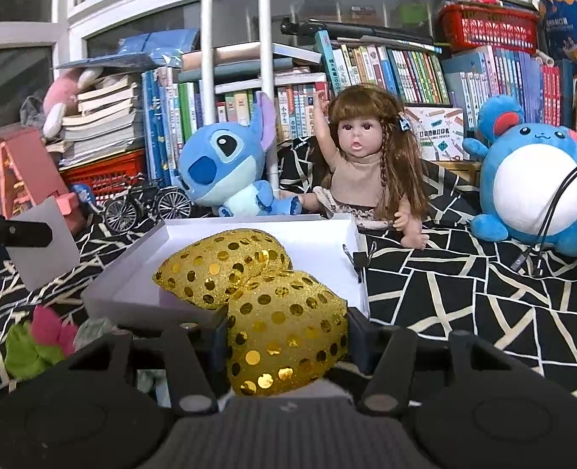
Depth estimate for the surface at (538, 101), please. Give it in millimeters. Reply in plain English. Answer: The surface at (538, 101) appears at a camera distance of 447 mm.
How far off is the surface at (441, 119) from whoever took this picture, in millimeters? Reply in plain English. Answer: The depth at the surface at (441, 119) is 482 mm.
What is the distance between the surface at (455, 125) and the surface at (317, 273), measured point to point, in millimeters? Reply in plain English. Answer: The real-world distance between the surface at (455, 125) and the surface at (317, 273) is approximately 371 mm.
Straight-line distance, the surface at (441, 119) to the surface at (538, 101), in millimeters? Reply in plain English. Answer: Between the surface at (441, 119) and the surface at (538, 101), the distance is 245 mm.
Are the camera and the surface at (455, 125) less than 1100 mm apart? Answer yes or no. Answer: yes
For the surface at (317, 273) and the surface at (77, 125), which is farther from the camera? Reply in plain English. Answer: Of the surface at (317, 273) and the surface at (77, 125), the more remote from the camera is the surface at (77, 125).
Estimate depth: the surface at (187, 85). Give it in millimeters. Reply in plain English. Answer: From the lens, the surface at (187, 85) is about 523 mm away.
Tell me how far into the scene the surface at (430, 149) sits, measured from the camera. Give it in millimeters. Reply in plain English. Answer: The surface at (430, 149) is at a depth of 507 mm.
